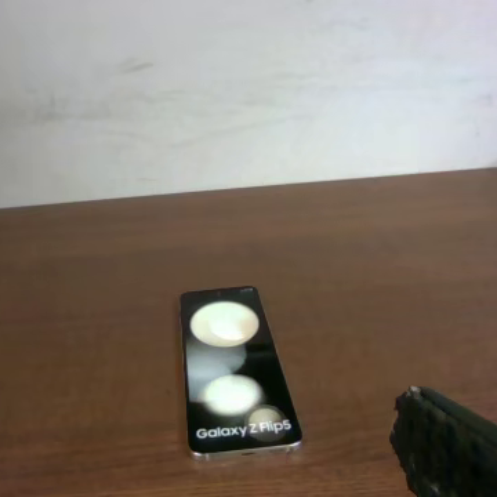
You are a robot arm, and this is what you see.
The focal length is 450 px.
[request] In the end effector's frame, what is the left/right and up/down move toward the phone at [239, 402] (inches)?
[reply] It's 1 inch to the right and 6 inches down.
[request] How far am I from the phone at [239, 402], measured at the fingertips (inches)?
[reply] I'd put it at 9 inches.
